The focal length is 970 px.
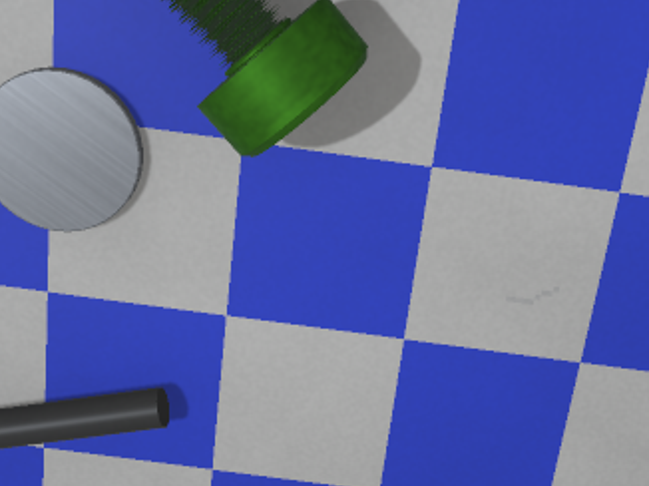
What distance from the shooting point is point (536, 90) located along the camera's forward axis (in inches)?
4.62

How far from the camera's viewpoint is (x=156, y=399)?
0.129 m

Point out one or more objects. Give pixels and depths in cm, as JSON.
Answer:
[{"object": "coin", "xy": [58, 148], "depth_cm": 12.2}]

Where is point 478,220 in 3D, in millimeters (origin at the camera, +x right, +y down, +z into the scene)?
(20, -3, 123)

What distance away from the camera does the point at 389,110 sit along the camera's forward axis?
11.9cm

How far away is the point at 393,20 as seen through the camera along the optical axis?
0.380ft

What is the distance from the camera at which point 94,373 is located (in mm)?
134

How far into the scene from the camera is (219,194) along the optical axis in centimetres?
12.4

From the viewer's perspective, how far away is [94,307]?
0.131m

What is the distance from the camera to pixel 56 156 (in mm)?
122

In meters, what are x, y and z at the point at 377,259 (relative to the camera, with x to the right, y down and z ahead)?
(0.007, 0.002, 0.126)
